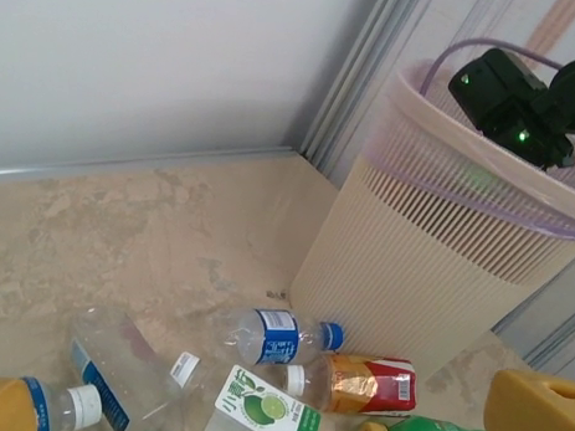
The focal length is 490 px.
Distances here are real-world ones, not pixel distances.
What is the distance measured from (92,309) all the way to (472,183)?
13.91 inches

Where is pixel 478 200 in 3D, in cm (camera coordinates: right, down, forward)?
(16.3, -1.3, 42.6)

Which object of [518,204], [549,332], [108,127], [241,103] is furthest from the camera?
[241,103]

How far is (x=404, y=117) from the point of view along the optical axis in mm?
447

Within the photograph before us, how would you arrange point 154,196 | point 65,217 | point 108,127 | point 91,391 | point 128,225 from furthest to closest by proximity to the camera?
1. point 108,127
2. point 154,196
3. point 128,225
4. point 65,217
5. point 91,391

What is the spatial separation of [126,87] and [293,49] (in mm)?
328

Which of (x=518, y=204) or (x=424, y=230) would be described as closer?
(x=518, y=204)

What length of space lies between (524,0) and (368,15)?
0.880ft

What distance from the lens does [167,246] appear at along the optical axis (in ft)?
1.95

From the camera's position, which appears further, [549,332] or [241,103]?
[241,103]

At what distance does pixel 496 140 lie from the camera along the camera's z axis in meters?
0.51

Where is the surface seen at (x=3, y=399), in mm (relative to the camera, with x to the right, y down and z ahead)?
(-50, 32, 81)

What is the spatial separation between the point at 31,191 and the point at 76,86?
0.17 metres

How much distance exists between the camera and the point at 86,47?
0.62 metres

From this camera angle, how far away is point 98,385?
377mm

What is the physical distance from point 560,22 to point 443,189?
0.45 meters

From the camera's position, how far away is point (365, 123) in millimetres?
941

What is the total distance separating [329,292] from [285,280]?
105mm

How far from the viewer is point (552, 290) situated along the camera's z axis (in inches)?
30.25

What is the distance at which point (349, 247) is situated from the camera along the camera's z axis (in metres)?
0.52

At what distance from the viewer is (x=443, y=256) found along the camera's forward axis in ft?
1.52

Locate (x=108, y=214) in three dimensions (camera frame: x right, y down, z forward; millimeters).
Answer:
(-225, -2, 593)

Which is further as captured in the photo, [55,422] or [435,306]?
[435,306]
